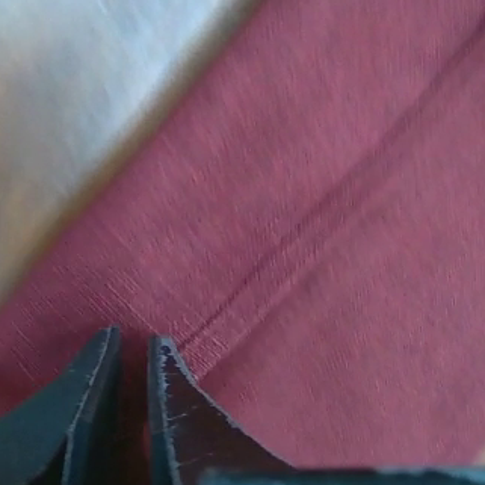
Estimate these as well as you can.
Current distance from fingertips to the dark red soft cloth napkin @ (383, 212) (centimeters)? Answer in JSON.
=> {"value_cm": 9.4}
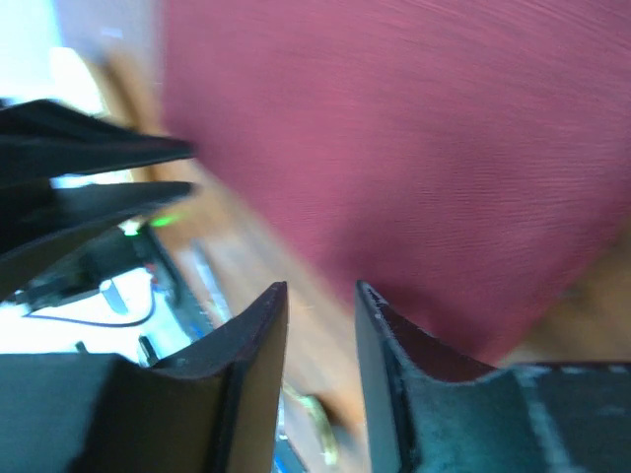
Current distance from fingertips to the cloth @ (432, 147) (centimeters)? Answer in JSON.
=> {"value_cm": 6.6}
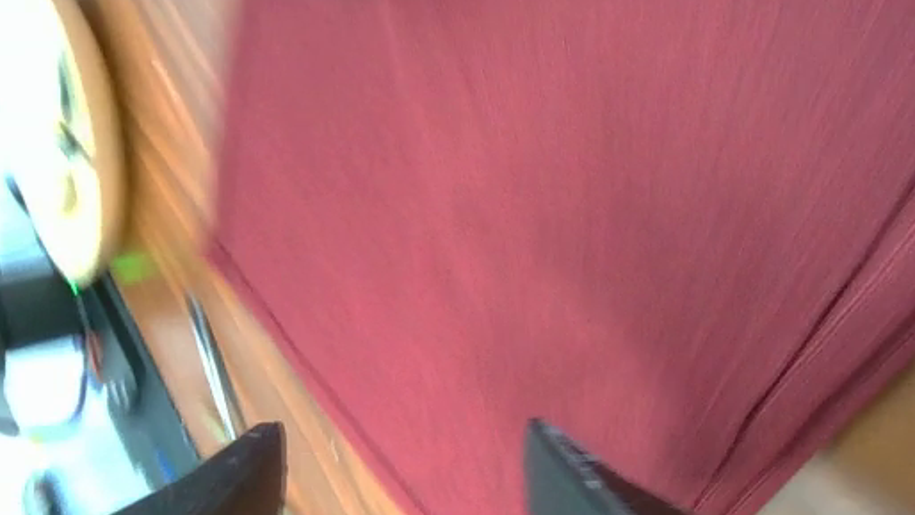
Current distance from fingertips to the cloth @ (611, 175) (centimeters)? Answer in JSON.
=> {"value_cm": 7.9}
